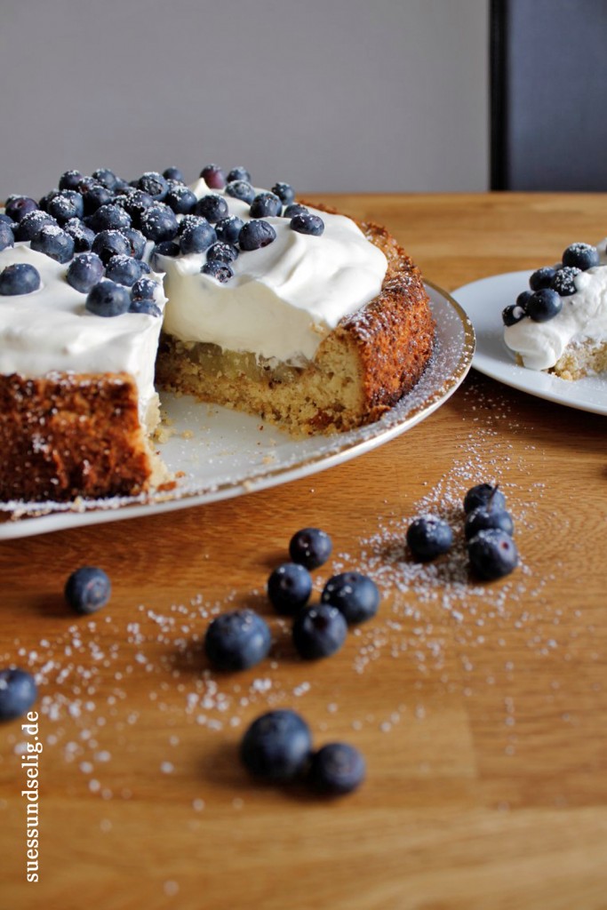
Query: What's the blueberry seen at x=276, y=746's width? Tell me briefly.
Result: For the blueberry seen at x=276, y=746, the width is 1.6 centimeters.
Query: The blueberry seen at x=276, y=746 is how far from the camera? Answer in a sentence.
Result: As far as I can tell, the blueberry seen at x=276, y=746 is 30.0 centimeters from the camera.
